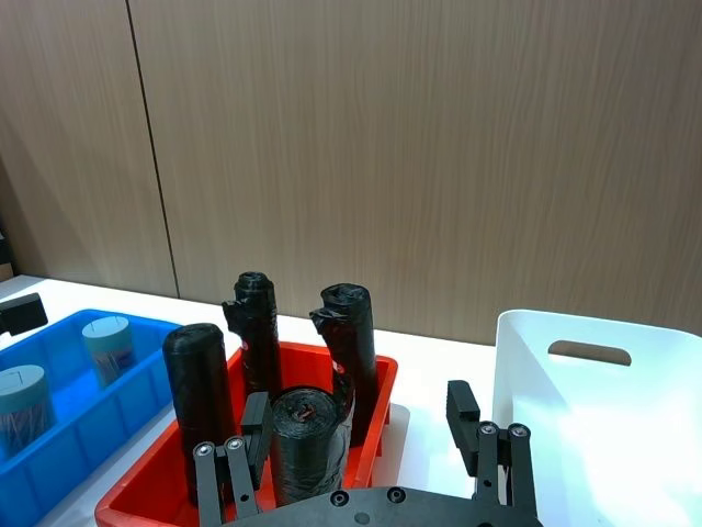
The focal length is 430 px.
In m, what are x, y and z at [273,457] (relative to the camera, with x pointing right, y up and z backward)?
(-0.043, -0.111, -0.248)

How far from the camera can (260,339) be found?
0.438 meters

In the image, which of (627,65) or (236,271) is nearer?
(627,65)

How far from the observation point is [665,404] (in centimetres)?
43.5

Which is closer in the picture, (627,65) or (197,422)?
(197,422)

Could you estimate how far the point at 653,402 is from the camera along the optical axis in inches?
17.40

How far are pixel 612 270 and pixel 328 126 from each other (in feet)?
1.323

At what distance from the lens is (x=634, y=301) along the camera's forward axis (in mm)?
535

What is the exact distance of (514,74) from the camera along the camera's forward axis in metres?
0.486

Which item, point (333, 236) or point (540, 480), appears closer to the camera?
point (540, 480)

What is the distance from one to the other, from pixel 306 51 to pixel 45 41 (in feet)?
1.384

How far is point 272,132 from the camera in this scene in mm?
599

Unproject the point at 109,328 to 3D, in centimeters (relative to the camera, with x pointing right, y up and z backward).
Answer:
(-27.5, -7.4, -49.3)

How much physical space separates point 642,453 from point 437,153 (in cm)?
39.1

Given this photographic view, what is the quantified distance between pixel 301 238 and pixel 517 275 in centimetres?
30.8

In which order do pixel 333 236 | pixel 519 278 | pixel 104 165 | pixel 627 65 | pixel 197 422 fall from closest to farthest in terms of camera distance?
pixel 197 422 → pixel 627 65 → pixel 519 278 → pixel 333 236 → pixel 104 165

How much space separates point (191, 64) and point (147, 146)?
0.493 feet

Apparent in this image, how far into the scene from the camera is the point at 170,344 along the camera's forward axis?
318 millimetres

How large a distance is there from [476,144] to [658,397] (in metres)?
0.338

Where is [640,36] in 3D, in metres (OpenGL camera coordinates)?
(0.300, 0.234, -0.440)

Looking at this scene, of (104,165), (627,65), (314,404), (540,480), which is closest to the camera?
(314,404)

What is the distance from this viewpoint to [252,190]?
642 mm

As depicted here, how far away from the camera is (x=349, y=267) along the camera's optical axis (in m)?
0.639
